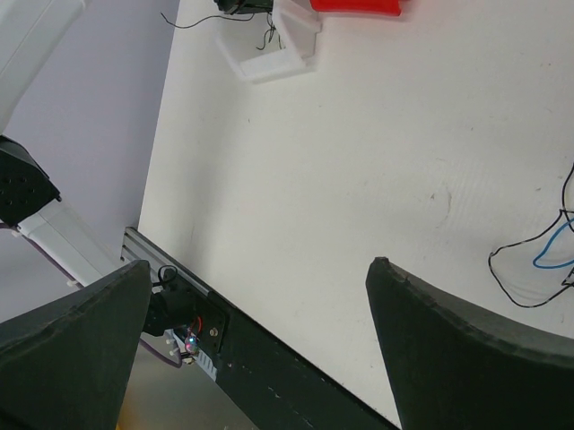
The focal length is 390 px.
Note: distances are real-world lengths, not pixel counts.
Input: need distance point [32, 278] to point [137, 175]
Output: 30.9cm.
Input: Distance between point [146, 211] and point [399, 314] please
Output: 76.7cm.
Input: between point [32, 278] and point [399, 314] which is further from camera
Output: Point [32, 278].
